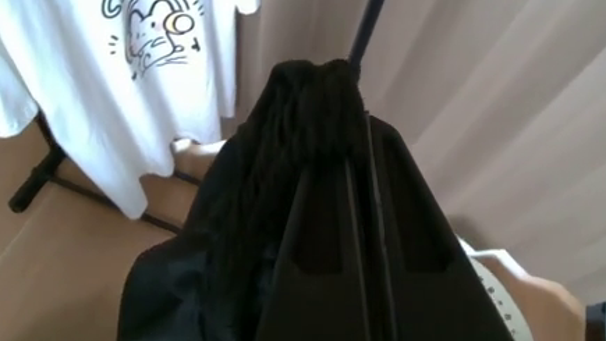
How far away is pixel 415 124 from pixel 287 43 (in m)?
0.34

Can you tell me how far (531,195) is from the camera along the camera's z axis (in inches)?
43.72

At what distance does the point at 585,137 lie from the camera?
2.860 feet

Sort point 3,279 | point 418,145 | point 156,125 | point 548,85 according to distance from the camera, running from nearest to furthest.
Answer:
1. point 548,85
2. point 156,125
3. point 418,145
4. point 3,279

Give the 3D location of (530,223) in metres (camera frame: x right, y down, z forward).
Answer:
(0.621, 0.145, 1.225)

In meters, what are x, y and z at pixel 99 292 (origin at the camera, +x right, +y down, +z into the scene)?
(-0.548, 0.330, 1.261)

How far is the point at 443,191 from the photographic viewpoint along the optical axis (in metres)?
1.23

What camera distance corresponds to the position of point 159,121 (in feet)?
3.12

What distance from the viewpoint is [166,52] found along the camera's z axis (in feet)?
2.78

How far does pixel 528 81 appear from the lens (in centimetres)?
82.2

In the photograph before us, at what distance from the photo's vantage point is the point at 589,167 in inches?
37.08

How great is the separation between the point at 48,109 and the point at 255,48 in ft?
1.47

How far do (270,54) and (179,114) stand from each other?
0.813ft

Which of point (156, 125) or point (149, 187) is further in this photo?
point (149, 187)

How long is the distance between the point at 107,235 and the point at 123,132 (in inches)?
22.85

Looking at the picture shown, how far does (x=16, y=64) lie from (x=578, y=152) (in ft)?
3.27

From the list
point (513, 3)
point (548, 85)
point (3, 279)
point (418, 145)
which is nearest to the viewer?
point (513, 3)

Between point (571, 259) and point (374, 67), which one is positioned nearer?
point (374, 67)

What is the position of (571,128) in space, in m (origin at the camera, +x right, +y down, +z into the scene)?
(0.527, -0.082, 0.865)

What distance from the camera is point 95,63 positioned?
0.70 m

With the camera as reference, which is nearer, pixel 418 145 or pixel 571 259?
pixel 418 145

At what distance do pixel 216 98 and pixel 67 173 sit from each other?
0.67 meters

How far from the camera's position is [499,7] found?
0.71m
